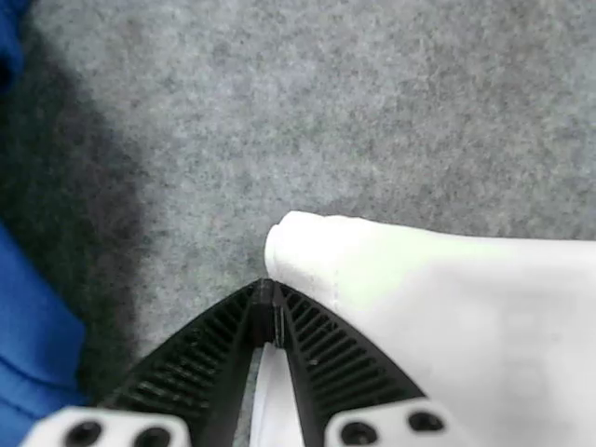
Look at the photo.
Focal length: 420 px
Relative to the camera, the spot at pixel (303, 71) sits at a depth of 123 millimeters.
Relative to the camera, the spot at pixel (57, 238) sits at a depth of 122 millimeters.
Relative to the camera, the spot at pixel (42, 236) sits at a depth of 122 millimeters.
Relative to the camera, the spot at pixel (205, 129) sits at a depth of 122 millimeters.
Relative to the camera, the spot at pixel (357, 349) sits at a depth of 95 millimeters.
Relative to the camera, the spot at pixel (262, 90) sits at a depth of 123 millimeters.
